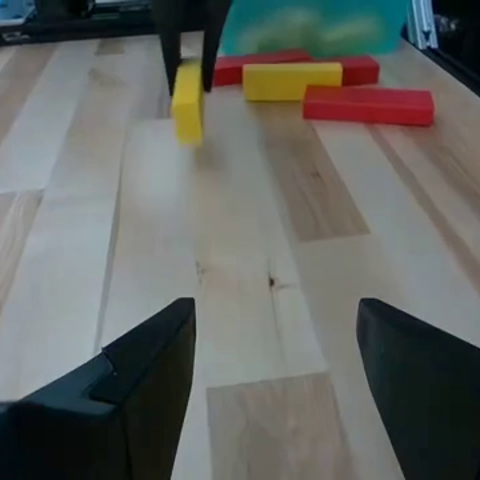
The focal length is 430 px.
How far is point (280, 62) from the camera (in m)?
0.366
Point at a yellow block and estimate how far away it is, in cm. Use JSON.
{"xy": [276, 82], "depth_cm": 33.1}
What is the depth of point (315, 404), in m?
0.153
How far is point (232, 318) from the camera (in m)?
0.183
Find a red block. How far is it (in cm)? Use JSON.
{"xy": [362, 104], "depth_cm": 30.2}
